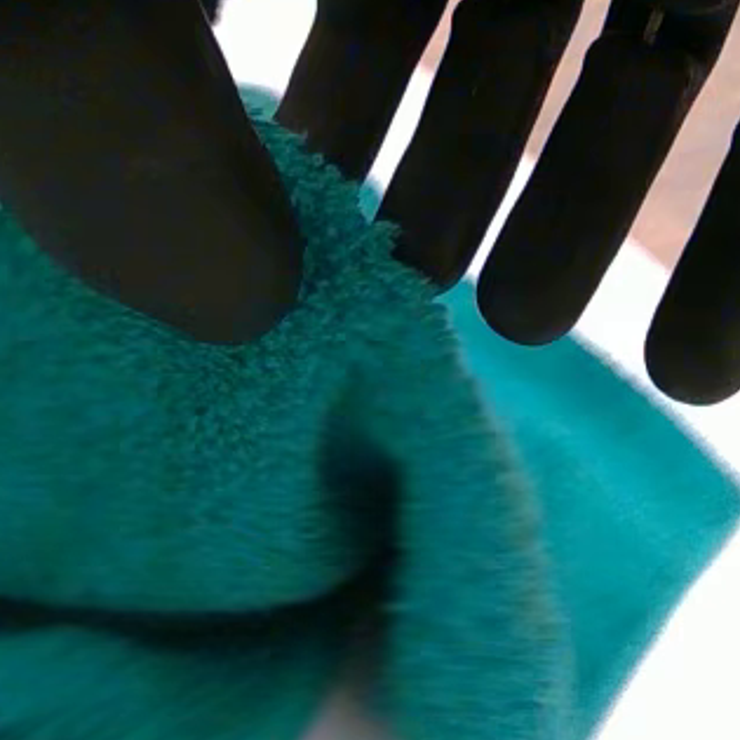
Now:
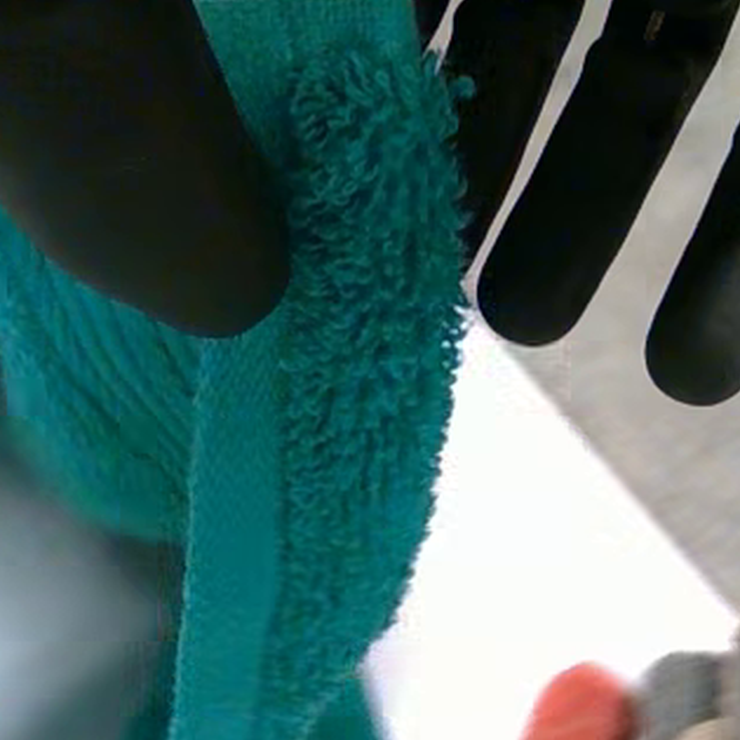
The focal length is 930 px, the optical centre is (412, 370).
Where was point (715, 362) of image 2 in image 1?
on the gripper
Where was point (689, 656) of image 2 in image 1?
out of view
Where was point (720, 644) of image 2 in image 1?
out of view
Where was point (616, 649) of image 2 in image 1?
out of view
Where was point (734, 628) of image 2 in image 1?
out of view
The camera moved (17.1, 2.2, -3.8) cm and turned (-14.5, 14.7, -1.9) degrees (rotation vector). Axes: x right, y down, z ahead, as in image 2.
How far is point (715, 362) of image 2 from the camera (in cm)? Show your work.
In image 1: it moves with the camera, so can't triangulate
Depth by eye ≈ 11.9 cm
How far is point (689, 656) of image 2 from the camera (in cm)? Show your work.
In image 1: out of view, so can't triangulate
Depth by eye ≈ 41.2 cm
